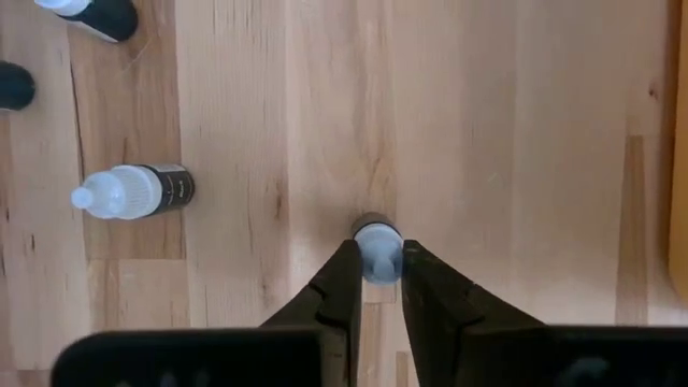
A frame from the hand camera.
The real-world width of the small white-capped bottle at (132, 191) is close to 1.7 centimeters.
Between the dark white-label bottle at (105, 16) and the small white-capped bottle at (132, 191), the distance is 6.8 centimeters.
In this image, the depth of the dark white-label bottle at (105, 16) is roughly 12.3 centimeters.
